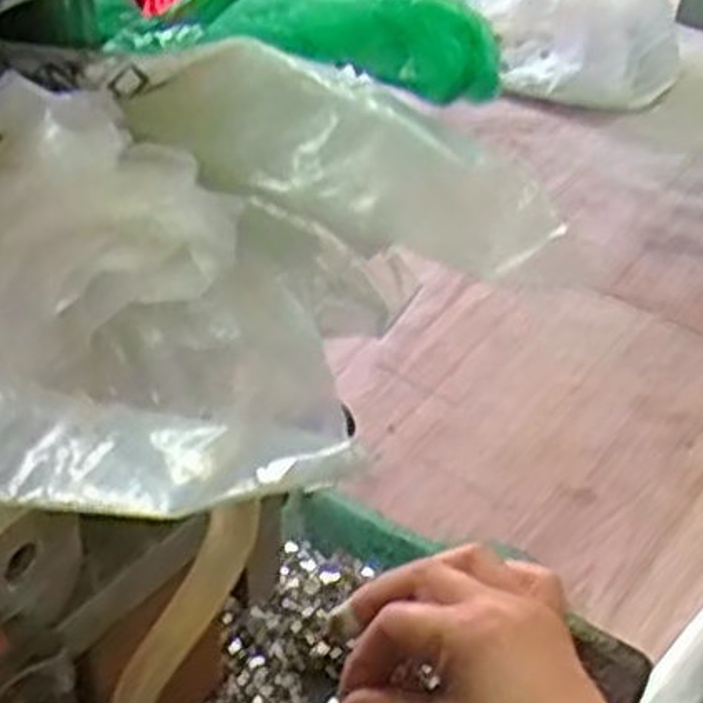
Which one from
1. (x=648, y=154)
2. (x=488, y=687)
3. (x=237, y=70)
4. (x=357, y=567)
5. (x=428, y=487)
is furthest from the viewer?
(x=648, y=154)

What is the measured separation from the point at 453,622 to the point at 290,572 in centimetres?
10.7

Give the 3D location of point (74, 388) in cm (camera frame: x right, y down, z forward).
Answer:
(-3.1, 0.4, 12.9)

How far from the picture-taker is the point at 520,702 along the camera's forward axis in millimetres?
392

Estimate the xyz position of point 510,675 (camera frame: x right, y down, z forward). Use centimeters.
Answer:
(5.5, 11.3, 39.5)

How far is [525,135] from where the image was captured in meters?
0.939

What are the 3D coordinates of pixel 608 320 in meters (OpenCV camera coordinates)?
(0.176, -0.021, 0.766)

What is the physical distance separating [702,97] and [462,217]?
931 millimetres

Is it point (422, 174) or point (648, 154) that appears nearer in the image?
point (422, 174)

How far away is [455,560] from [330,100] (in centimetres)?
33.3

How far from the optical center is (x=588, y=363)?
0.725 m

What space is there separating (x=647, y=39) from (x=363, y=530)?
0.604 m

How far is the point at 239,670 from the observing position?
459 millimetres

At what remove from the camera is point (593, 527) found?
0.619 metres

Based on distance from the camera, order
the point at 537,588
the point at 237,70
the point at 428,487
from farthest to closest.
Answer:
the point at 428,487 > the point at 537,588 > the point at 237,70

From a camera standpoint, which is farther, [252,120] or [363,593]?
[363,593]

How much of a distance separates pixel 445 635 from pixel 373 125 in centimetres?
29.6

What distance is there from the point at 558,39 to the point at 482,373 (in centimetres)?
38.6

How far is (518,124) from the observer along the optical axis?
37.74 inches

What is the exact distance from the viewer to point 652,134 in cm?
98.8

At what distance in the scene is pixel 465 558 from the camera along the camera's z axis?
45.6 cm

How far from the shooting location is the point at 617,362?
0.725 m

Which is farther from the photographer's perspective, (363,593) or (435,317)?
(435,317)
